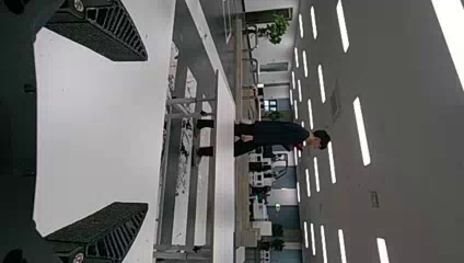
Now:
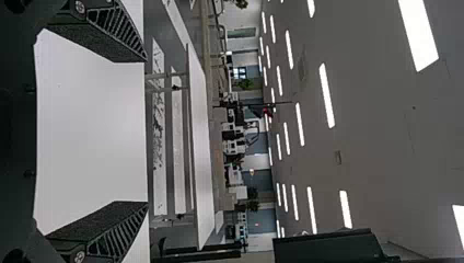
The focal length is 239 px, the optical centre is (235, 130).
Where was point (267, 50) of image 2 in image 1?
[299, 84]
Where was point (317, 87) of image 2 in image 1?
[351, 121]
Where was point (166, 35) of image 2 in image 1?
[201, 66]
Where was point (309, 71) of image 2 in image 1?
[342, 106]
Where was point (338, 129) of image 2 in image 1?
[374, 168]
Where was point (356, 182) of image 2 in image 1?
[395, 228]
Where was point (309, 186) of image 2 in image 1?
[340, 229]
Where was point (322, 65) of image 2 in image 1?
[356, 99]
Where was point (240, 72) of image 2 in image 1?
[270, 105]
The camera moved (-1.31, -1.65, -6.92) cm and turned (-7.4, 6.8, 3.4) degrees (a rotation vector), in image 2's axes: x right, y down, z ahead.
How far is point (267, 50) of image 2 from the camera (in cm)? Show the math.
Match in image 1: (299, 84)
Lens distortion: small
Without the rotation = (299, 84) rotated by (7.4, -6.8, -3.4) degrees = (267, 50)
Parallax in x = 267 - 267 = 0 px, too small to triangulate
Estimated depth ≈ 994.5 cm
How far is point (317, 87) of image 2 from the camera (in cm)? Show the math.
Match in image 1: (351, 121)
Lens distortion: small
Without the rotation = (351, 121) rotated by (7.4, -6.8, -3.4) degrees = (318, 85)
Parallax in y = 85 - 87 = -2 px, too small to triangulate
Estimated depth ≈ 518.3 cm
